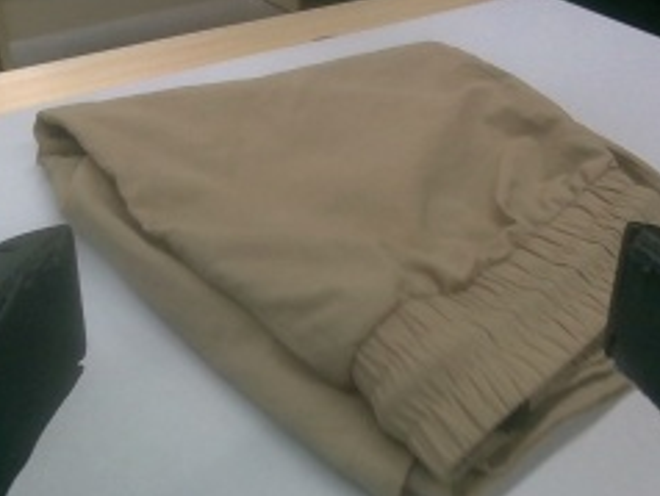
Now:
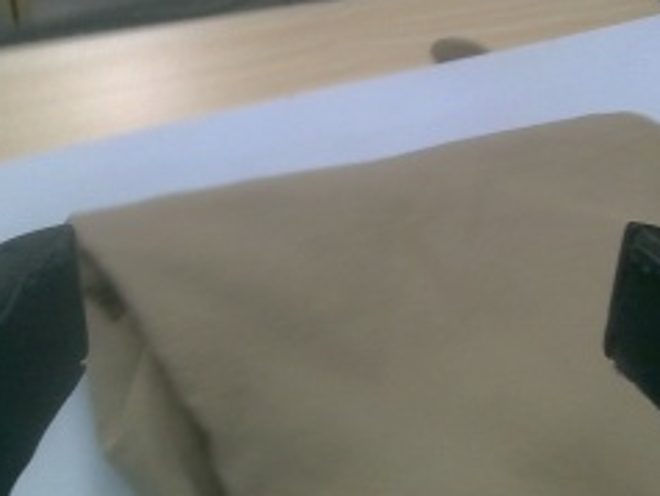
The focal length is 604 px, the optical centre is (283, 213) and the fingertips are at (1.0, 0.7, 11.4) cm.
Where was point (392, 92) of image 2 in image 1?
[272, 58]
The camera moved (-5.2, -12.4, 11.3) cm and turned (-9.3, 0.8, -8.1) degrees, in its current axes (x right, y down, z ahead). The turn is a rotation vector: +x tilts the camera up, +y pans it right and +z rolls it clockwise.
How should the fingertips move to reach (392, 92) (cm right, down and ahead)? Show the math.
Same point in image 1: (272, 58)
Lens distortion: small
Without the rotation = (272, 58) rotated by (9.3, -0.8, 8.1) degrees = (293, -52)
Shift in y = -52 − 92 = -144 px
Pixels from centre = -52 − 213 = -265 px
Depth = (focal length × move down − pixels from centre × move ahead) / shift = (604 × (-12.4) − (-265) × 11.3) / (-144) = (-7489.6 − (-2994.5)) / (-144) = -4495.1 / (-144) = 31.2 cm
Right of the camera = (x − centre x) × depth / focal length = (392 − 283) × 31.2 / 604 = 5.6 cm
Down from the camera = (y − centre y) × depth / focal length = (92 − 213) × 31.2 / 604 = -6.3 cm
From the fingertips = (right, down, depth) − fingertips = (5.6, -6.3, 31.2) − (1.0, 0.7, 11.4) = (4.6, -7.0, 19.8) cm
Between the fingers? no
